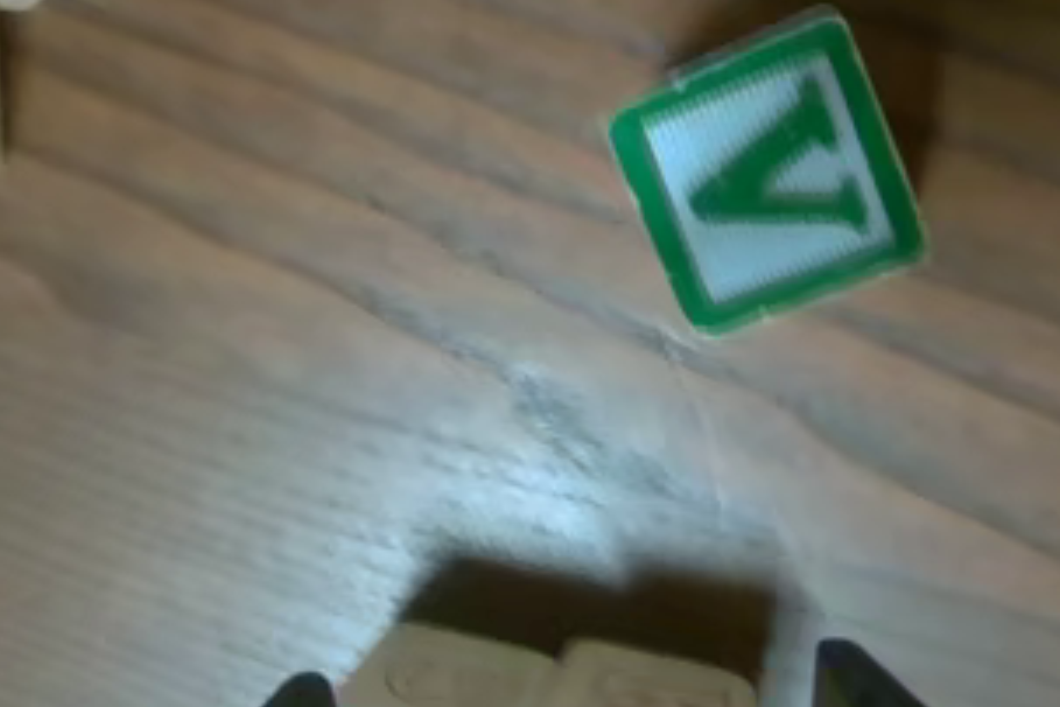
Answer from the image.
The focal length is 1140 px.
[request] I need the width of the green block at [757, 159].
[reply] 0.029 meters
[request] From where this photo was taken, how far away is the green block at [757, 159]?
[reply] 0.130 meters
